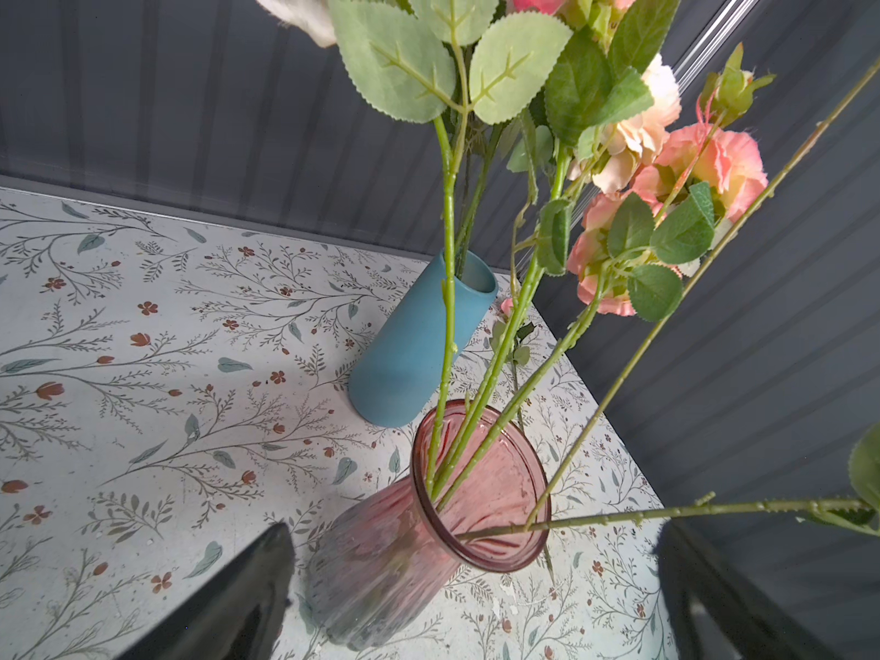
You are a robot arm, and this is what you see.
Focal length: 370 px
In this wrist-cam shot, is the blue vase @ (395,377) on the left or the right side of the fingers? left
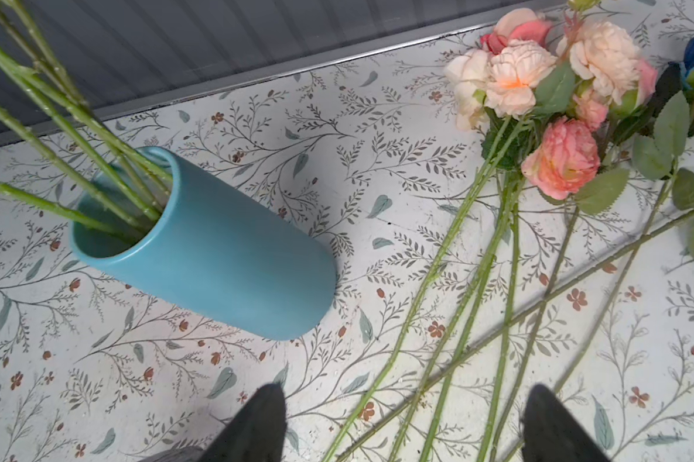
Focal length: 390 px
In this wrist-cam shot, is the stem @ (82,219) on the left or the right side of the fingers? left
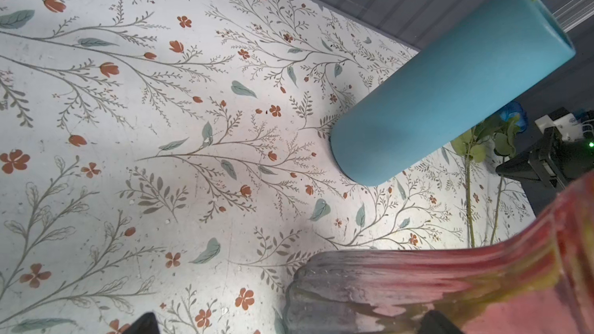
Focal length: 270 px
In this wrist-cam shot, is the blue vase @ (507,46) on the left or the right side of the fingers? right
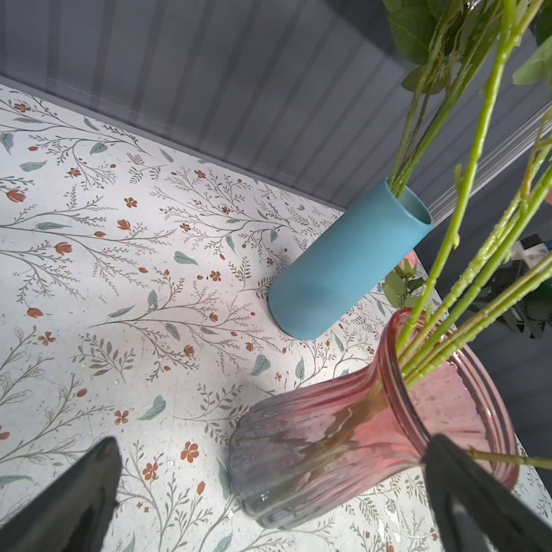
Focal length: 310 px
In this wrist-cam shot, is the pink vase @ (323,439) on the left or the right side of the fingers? right
